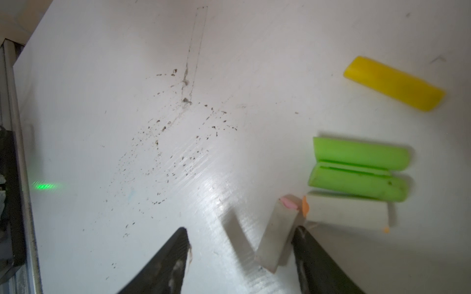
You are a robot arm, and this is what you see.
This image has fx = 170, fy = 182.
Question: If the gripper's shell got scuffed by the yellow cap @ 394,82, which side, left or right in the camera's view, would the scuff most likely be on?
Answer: Right

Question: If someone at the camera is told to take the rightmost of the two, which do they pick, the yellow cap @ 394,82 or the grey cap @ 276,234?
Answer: The yellow cap

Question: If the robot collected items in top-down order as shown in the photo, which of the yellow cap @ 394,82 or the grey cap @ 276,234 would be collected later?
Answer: The grey cap

